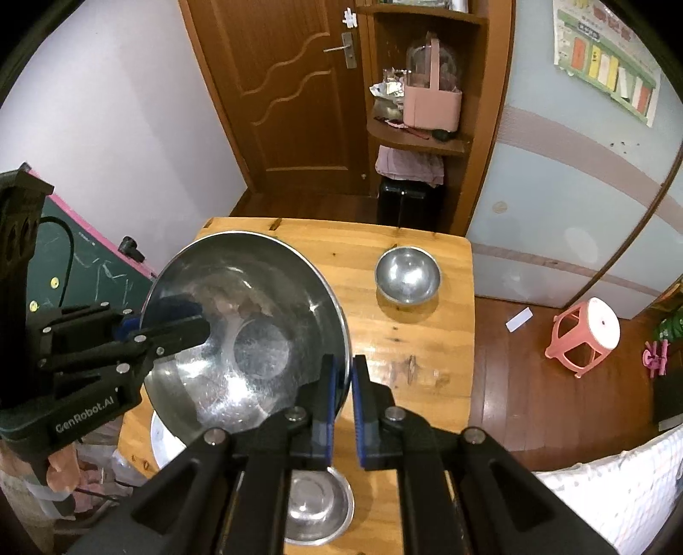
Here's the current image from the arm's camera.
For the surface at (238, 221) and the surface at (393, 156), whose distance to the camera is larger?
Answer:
surface at (393, 156)
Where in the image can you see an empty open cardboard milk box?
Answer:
not in the image
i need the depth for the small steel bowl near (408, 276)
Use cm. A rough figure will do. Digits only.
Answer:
42
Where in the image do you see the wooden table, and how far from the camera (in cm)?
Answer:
(427, 354), 39cm
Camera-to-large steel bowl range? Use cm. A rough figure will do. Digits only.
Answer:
15
